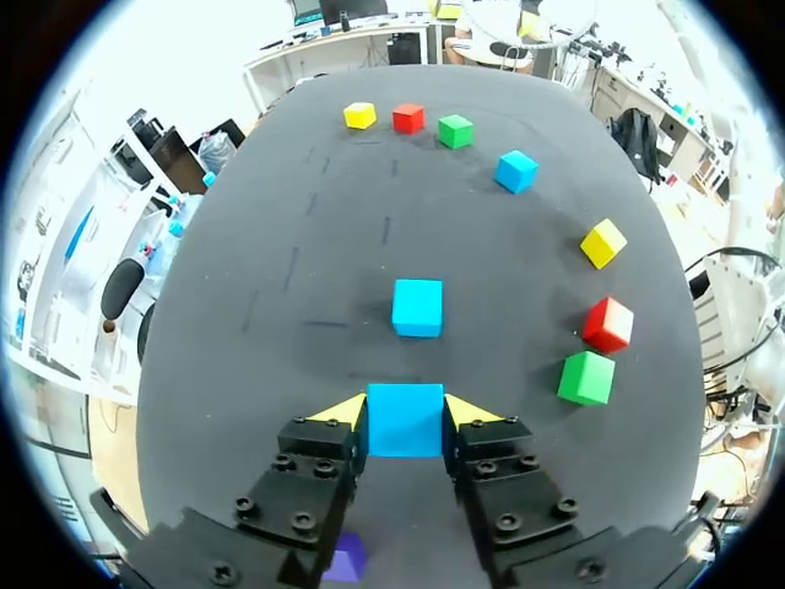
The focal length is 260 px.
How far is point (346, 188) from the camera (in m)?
0.249
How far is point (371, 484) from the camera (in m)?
0.143
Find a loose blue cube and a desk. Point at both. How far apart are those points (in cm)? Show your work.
Loose blue cube: at (417, 308), depth ≈ 15.9 cm
Desk: at (283, 258), depth ≈ 22.0 cm
Offset across the image ≈ 12.8 cm
Depth offset = 22.0 - 15.9 = 6.1 cm
Straight-line distance = sqrt(offset across the image^2 + depth offset^2) = sqrt(12.8^2 + 6.1^2) = 14.2 cm
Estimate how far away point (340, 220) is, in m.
0.232
